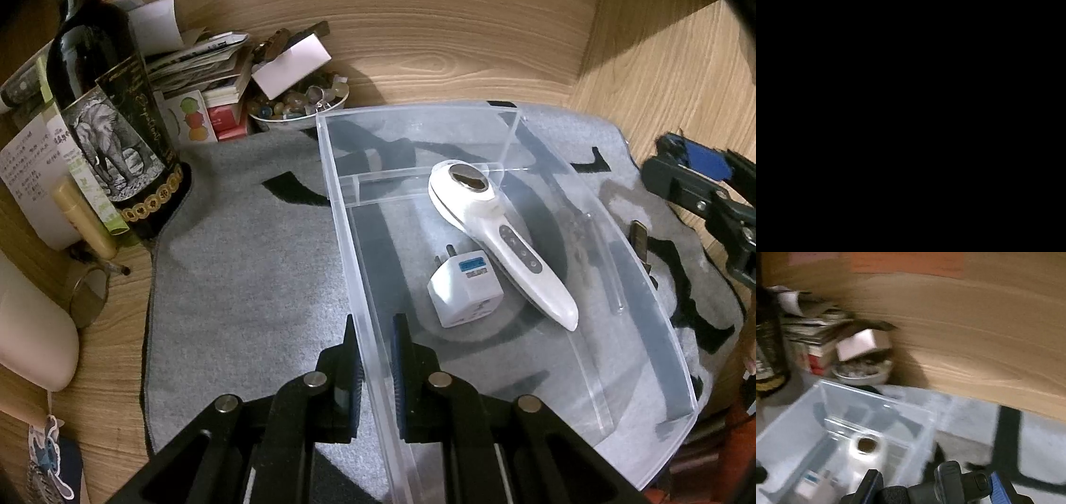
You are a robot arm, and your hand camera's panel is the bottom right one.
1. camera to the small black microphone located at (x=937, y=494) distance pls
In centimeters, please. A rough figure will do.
Approx. 10 centimeters.
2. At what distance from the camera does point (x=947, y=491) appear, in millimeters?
Approx. 93 millimeters.
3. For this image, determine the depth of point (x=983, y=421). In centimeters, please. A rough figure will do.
Approx. 33 centimeters.
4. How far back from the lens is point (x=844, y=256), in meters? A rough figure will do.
Approx. 0.38 meters.
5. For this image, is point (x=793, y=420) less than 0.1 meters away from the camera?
No.
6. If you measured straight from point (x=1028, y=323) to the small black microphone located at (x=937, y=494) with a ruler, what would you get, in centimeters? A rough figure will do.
Approx. 32 centimeters.
